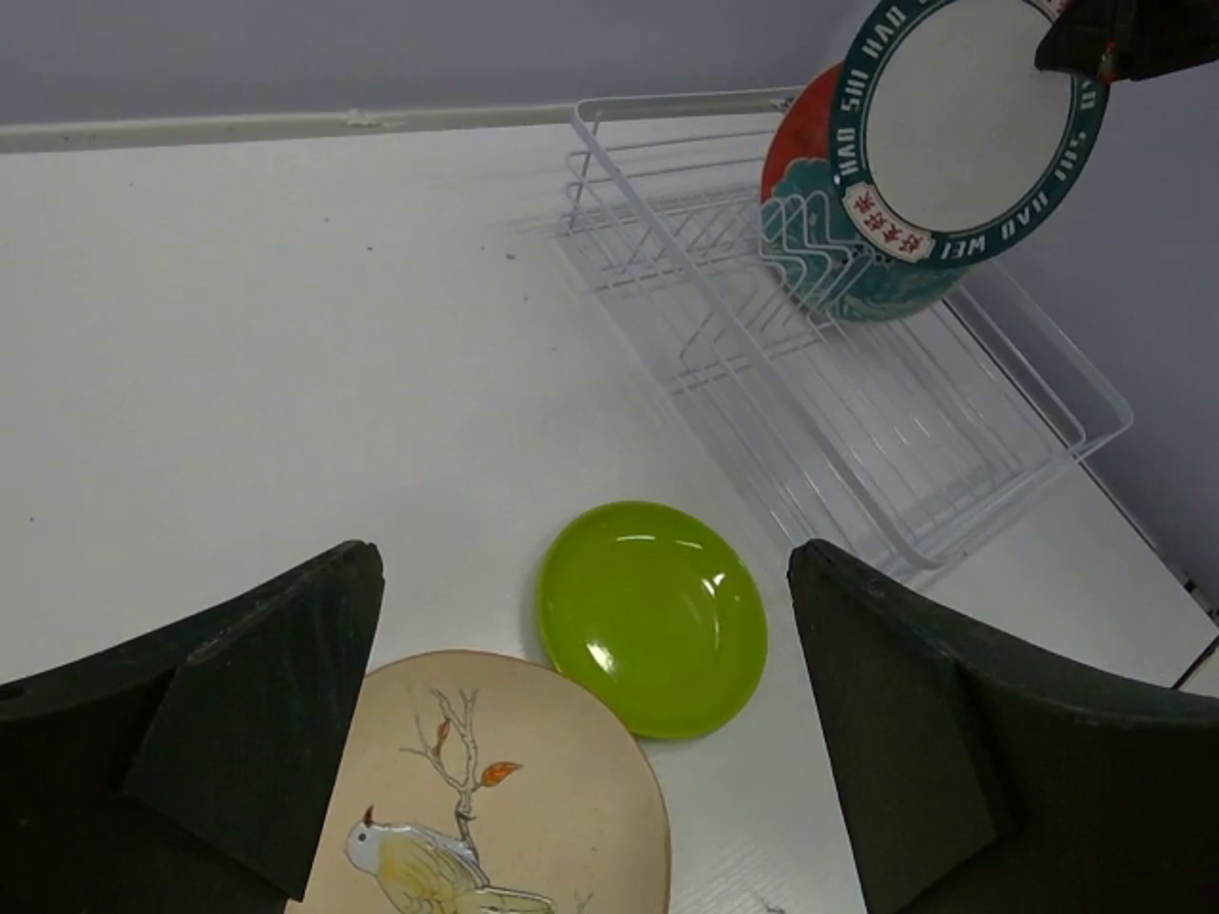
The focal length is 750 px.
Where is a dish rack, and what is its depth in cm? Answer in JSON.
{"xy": [896, 438], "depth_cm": 64.4}
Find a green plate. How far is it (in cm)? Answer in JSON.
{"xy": [650, 604], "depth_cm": 47.0}
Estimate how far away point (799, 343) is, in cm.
66.4
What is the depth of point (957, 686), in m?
0.08
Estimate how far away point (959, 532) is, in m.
0.60
